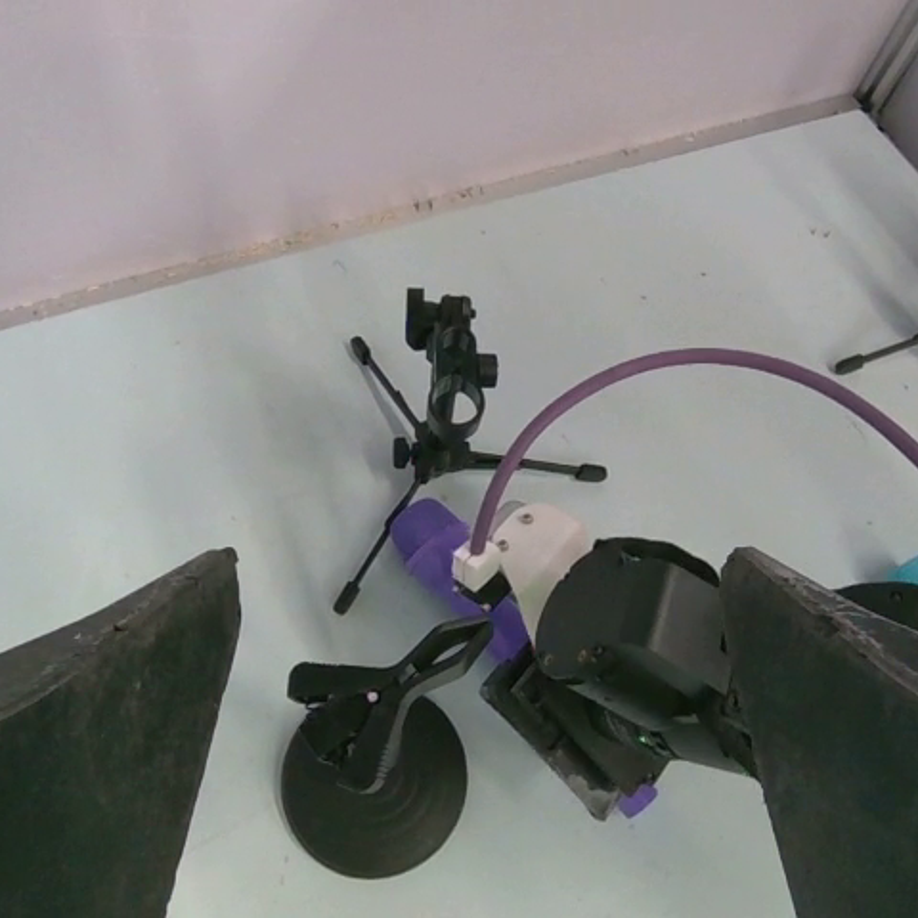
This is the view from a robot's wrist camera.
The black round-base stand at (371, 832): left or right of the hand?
left
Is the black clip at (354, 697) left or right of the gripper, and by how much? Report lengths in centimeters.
4.7 cm to the left
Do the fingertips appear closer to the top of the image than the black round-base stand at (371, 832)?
yes
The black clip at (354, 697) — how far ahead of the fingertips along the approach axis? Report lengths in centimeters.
4.5 cm
